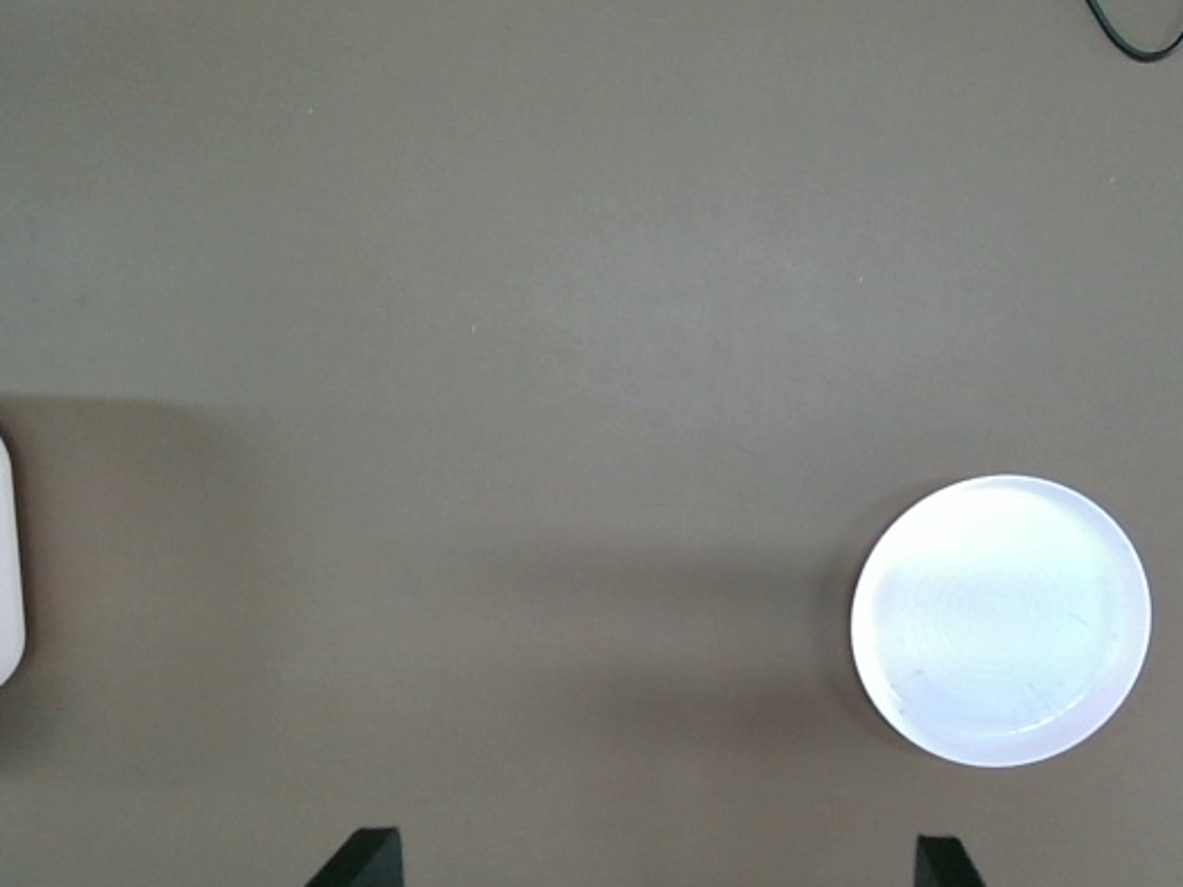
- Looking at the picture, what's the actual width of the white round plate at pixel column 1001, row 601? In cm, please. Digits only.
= 18.5
